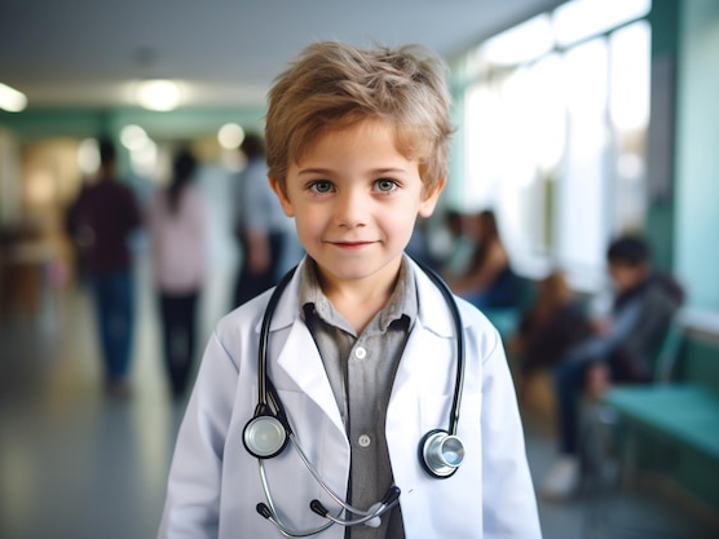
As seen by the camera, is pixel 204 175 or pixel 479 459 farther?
pixel 204 175

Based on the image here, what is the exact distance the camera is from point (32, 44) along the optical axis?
6798 mm

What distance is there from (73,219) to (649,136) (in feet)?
11.8

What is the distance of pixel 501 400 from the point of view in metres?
1.05

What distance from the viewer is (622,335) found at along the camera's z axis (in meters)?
3.31

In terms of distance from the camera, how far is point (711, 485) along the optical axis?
10.3ft

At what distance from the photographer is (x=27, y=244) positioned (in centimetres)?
869

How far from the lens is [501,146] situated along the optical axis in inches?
286

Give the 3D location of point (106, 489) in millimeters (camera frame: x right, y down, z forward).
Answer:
(-1061, 923, 3208)

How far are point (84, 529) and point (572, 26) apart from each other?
4537mm

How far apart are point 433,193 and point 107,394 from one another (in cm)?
419

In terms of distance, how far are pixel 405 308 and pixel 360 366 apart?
0.32 ft

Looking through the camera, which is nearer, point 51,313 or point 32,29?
point 32,29

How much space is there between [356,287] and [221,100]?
37.9 feet

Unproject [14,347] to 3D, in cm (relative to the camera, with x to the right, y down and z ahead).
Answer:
(-293, 66, 649)

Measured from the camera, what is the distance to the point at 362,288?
1.04m

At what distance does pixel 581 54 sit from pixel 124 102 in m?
8.68

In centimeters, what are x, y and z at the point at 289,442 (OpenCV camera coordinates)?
(-9, 22, 97)

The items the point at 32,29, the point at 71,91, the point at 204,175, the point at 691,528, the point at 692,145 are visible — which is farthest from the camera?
the point at 204,175

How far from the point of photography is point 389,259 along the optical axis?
3.18 ft

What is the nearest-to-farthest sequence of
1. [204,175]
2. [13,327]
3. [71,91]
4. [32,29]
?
[32,29], [13,327], [71,91], [204,175]

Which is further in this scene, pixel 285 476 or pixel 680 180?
pixel 680 180

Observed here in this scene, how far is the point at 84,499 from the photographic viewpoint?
10.2 feet
